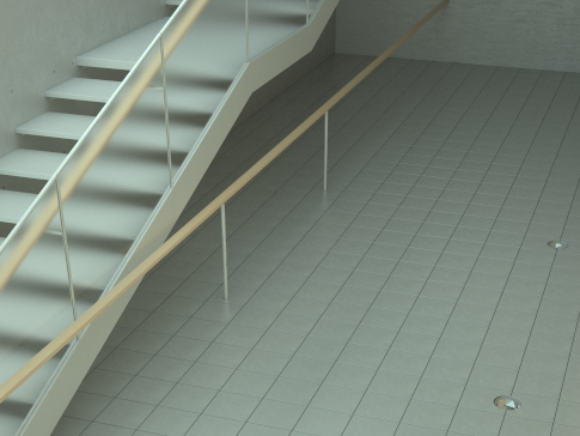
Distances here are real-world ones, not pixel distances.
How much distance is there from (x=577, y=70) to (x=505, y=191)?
5217 mm

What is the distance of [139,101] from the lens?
6.86 meters

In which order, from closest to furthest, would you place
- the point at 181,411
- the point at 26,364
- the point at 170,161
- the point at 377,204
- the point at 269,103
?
the point at 26,364 < the point at 181,411 < the point at 170,161 < the point at 377,204 < the point at 269,103

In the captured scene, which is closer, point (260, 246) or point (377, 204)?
point (260, 246)

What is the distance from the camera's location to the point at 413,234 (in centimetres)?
966

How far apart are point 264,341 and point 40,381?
2.16m

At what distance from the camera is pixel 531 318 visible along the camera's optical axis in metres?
8.04

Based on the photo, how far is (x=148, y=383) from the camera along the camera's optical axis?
23.3 feet

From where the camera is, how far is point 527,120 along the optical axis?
1308 centimetres

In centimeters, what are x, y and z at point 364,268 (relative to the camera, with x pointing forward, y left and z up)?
(893, -64, -45)

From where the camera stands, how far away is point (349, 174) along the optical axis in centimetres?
1122

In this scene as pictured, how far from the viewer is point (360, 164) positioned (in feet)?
37.8

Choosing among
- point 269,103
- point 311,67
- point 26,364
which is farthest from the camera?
point 311,67

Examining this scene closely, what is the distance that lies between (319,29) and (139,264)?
4082 mm

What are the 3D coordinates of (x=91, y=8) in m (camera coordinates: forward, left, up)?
(9.30, 1.69, 1.72)

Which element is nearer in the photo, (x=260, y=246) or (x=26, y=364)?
(x=26, y=364)

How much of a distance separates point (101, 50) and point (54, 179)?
11.8 feet

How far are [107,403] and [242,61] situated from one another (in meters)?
3.07

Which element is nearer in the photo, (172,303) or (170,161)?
(170,161)

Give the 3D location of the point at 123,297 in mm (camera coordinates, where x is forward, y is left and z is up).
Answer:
(6839, 1108, -534)

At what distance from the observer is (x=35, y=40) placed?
8.49 meters

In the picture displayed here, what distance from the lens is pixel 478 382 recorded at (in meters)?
7.10

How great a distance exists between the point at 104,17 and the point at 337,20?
7.18 metres
